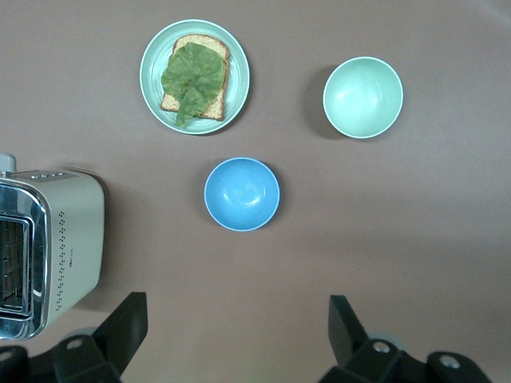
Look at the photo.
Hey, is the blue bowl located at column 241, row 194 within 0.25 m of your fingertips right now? Nope
